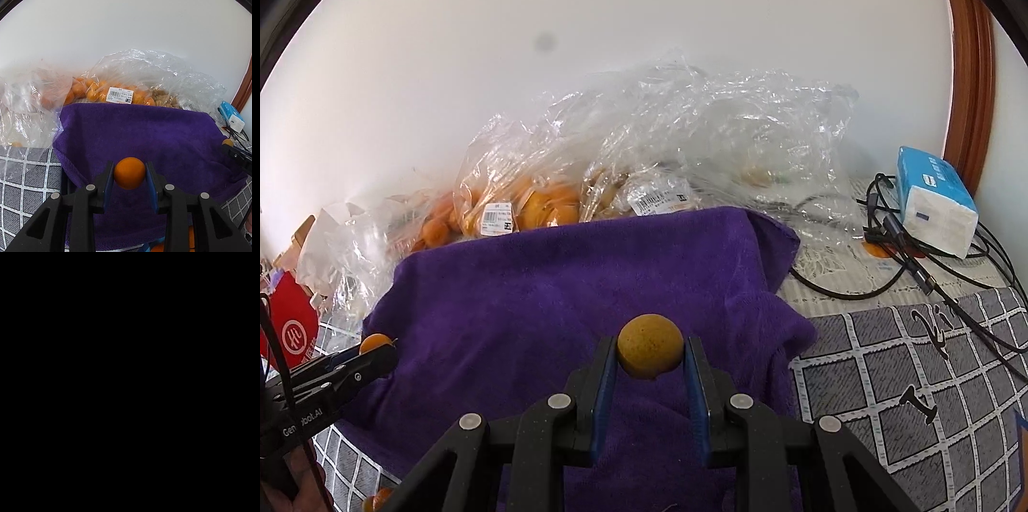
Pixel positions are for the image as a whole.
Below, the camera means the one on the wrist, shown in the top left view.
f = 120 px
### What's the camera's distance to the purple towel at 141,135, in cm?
21.0 centimeters.

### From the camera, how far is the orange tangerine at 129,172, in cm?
9.6 centimeters.

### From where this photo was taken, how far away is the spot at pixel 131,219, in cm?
10.7 centimeters.

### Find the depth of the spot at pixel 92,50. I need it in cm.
27.4 centimeters.

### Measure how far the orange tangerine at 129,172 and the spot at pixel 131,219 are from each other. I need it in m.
0.069 meters.

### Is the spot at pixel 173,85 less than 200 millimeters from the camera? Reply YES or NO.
NO.

